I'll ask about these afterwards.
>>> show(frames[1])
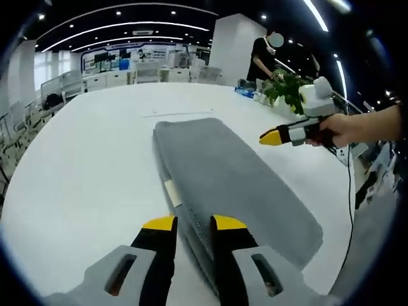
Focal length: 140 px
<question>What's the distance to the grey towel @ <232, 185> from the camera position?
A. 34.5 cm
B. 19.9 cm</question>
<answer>B. 19.9 cm</answer>
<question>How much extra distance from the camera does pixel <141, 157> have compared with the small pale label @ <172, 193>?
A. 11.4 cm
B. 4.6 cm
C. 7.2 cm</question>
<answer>B. 4.6 cm</answer>
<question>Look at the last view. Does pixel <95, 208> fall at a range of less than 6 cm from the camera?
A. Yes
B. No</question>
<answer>B. No</answer>
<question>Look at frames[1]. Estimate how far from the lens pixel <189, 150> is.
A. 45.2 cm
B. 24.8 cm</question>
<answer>B. 24.8 cm</answer>
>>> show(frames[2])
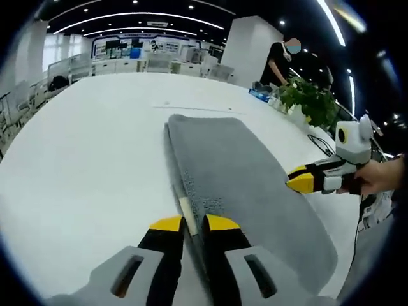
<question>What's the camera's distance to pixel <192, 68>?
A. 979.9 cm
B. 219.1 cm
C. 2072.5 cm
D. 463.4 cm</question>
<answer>B. 219.1 cm</answer>
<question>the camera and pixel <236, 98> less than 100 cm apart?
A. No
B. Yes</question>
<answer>B. Yes</answer>
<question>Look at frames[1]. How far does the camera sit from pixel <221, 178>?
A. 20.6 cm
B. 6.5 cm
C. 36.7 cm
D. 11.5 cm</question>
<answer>A. 20.6 cm</answer>
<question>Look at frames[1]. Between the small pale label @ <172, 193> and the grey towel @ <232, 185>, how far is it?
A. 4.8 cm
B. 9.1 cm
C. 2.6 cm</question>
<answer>B. 9.1 cm</answer>
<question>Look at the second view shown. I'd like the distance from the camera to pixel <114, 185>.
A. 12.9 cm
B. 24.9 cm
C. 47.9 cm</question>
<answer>A. 12.9 cm</answer>
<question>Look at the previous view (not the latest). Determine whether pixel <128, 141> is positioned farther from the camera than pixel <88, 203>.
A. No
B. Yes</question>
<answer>B. Yes</answer>
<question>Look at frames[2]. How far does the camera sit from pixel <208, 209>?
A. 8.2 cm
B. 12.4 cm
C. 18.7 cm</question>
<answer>B. 12.4 cm</answer>
